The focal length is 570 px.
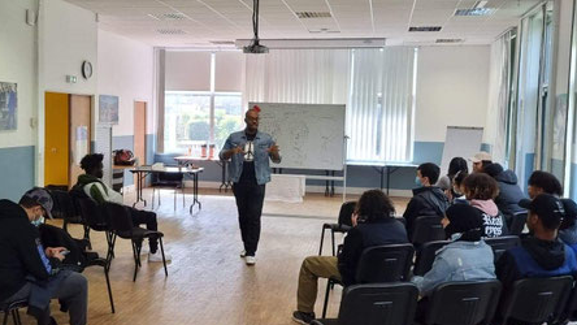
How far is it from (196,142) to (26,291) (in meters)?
10.5

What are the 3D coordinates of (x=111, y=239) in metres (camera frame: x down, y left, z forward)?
(0.83, 1.91, 5.99)

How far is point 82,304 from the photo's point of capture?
155 inches

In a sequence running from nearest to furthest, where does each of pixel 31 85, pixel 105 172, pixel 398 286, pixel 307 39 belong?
pixel 398 286 → pixel 31 85 → pixel 105 172 → pixel 307 39

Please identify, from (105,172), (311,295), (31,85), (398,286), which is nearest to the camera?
(398,286)

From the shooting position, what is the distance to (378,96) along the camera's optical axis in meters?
13.3

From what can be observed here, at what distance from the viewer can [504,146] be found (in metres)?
10.9

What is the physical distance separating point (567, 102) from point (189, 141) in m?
8.94

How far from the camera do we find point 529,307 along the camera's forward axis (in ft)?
10.8

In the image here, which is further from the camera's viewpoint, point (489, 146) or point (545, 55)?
point (489, 146)

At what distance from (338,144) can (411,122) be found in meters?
3.00

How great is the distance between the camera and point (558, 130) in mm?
7776

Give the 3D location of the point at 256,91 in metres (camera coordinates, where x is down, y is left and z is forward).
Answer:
(-1.69, 0.77, 13.55)

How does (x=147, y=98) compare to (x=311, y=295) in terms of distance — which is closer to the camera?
(x=311, y=295)

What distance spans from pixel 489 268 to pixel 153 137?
1136cm

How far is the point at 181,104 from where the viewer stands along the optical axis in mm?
14072

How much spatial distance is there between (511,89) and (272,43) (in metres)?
4.88

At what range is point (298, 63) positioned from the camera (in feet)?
43.8

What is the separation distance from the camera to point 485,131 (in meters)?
13.0

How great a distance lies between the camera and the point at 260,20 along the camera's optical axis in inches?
393

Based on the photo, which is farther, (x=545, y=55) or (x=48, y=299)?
(x=545, y=55)

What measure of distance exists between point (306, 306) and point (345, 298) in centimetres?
167

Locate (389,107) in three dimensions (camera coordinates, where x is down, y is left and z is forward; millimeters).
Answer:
(-1273, -2293, 13332)
